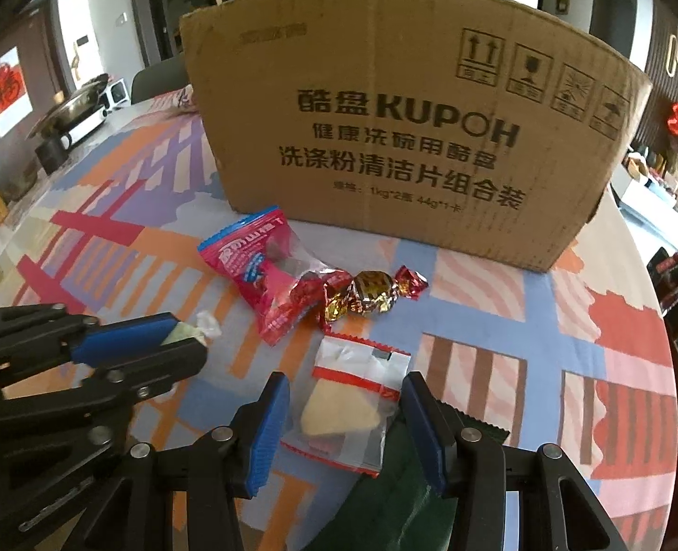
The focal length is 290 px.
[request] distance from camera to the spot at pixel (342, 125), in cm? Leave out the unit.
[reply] 12.7
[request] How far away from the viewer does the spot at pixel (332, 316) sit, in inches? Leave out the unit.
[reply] 5.5
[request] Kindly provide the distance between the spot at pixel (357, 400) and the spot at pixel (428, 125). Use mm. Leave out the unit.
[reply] 122
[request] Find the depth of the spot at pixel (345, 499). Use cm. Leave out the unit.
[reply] 9.4
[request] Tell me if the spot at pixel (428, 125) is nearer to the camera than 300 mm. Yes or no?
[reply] yes
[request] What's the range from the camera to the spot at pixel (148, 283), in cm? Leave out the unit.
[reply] 16.9
